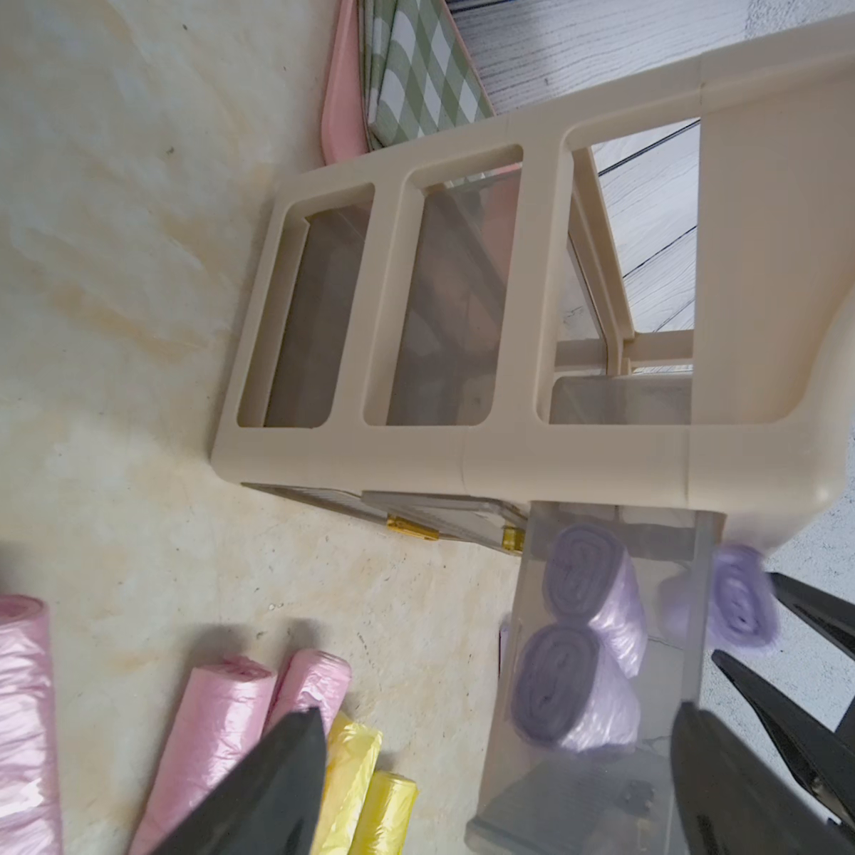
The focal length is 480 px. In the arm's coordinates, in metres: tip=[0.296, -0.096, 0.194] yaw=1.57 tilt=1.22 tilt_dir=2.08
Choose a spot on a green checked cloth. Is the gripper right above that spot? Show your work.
Green checked cloth: at (421, 66)
Spot straight below the gripper: (46, 621)
Offset right in the image: about 0.225 m
Offset up in the image: about 0.326 m
Image right, in the arm's axes = (cos(yaw), sin(yaw)) = (cos(1.57), sin(1.57)) = (0.001, 1.000)
Image up, in the arm's axes = (-sin(yaw), cos(yaw)) = (-1.000, 0.001)
Move = offset right * image right + offset up * image up = 0.225 * (0.001, 1.000) + 0.326 * (-1.000, 0.001) = (-0.326, 0.225) m
Target = tip + move = (0.296, -0.096) + (-0.326, 0.225) = (-0.030, 0.129) m
Length of the move = sqrt((-0.326)^2 + 0.225^2) = 0.396 m
Lined up (within 0.02 m)? 0.396 >= 0.02, so no
